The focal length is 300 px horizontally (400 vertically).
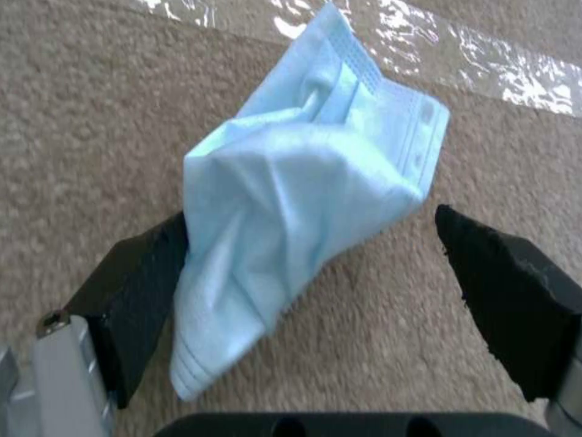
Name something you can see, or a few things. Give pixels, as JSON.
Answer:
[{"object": "blue mask", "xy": [304, 181]}]

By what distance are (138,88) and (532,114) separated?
10.65 inches

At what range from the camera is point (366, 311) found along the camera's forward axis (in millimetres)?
141

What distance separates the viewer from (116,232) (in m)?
0.108

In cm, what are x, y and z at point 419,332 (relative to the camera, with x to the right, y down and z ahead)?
(6.5, 4.3, 15.1)

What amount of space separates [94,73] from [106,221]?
4.5 centimetres

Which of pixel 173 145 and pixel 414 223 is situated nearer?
pixel 173 145

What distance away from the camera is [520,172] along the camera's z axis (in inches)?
8.24

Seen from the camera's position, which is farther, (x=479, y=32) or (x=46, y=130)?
(x=479, y=32)

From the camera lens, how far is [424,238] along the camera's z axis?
163mm

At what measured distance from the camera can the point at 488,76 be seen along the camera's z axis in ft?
0.695

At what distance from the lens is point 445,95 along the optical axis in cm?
18.9

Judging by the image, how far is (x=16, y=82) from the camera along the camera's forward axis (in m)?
0.107

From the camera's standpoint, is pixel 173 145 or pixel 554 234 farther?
pixel 554 234

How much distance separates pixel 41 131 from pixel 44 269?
0.037 metres

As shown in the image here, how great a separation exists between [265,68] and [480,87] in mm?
158

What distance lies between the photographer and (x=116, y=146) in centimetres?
11.1

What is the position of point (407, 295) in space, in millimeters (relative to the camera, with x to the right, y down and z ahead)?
(59, 29, 151)
